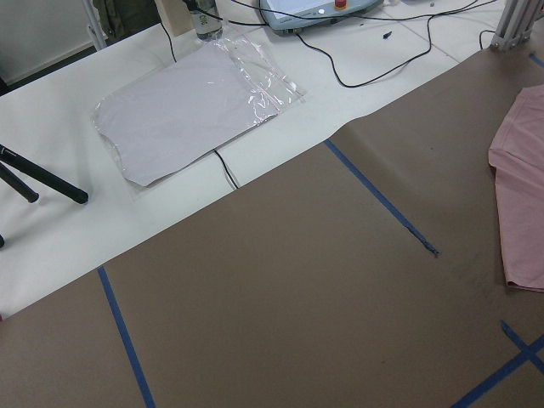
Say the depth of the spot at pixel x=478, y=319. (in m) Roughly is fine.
0.48
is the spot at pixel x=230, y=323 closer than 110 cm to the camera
Yes.
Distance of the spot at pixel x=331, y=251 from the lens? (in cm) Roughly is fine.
55
